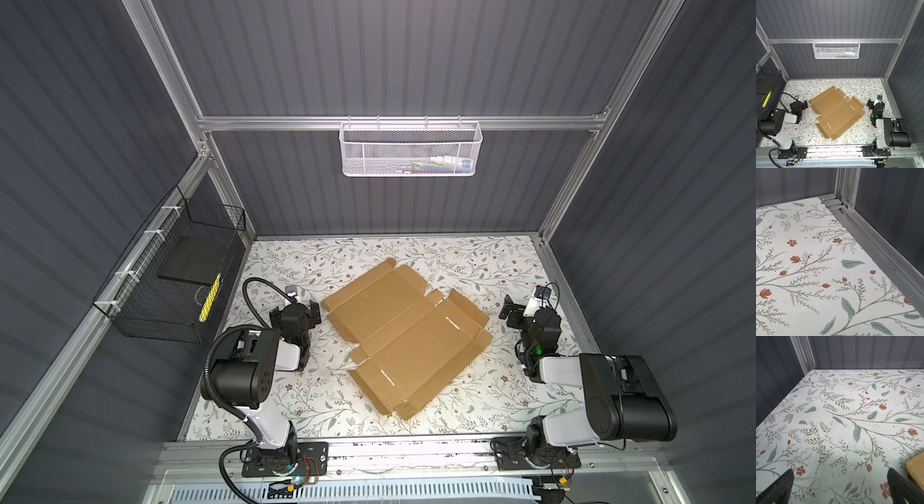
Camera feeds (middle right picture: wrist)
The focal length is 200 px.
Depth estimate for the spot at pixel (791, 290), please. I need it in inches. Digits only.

10.2

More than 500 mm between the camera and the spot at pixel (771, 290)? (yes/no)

no

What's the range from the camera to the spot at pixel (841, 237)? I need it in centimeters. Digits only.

35.8

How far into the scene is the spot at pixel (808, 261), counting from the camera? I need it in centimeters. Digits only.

30.6

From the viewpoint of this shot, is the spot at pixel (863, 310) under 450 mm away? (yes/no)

yes

